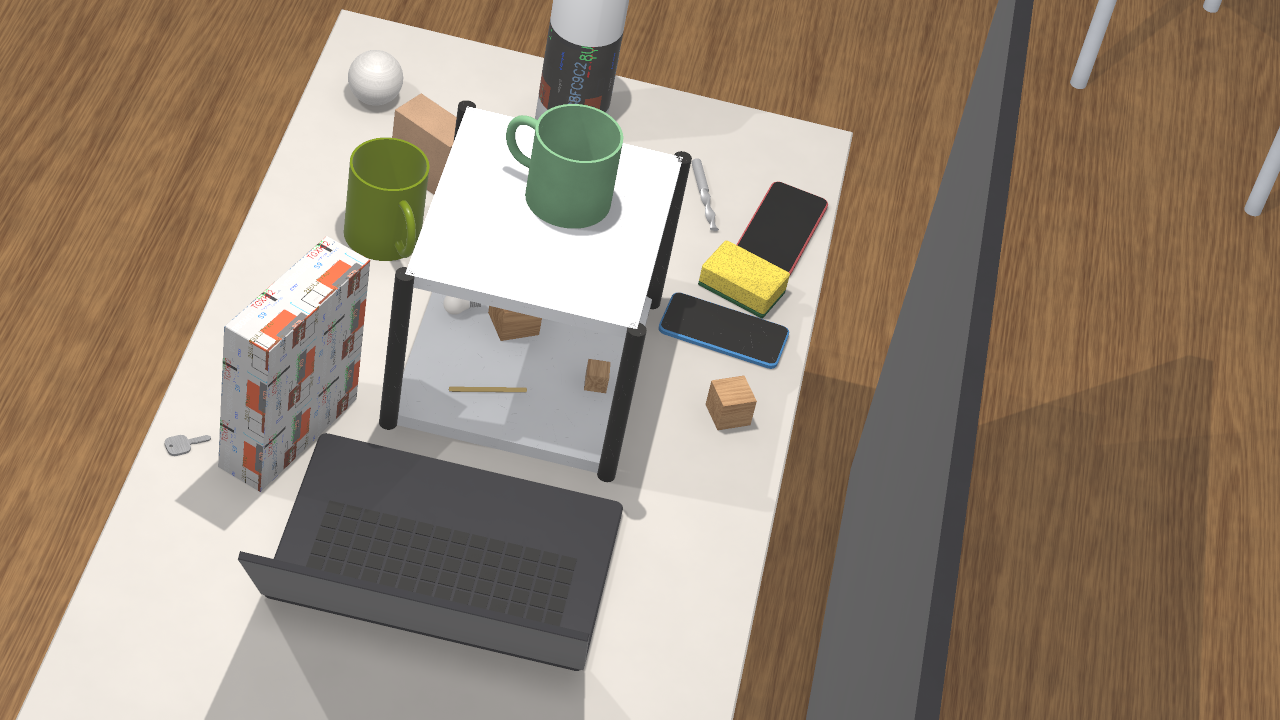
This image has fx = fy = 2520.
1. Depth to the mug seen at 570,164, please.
2.56 m
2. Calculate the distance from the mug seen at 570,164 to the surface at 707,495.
0.40 m
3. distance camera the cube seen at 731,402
2.75 m
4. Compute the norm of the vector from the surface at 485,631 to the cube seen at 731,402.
0.48 m
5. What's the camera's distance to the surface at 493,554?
2.58 m
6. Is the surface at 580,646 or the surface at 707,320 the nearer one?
the surface at 580,646
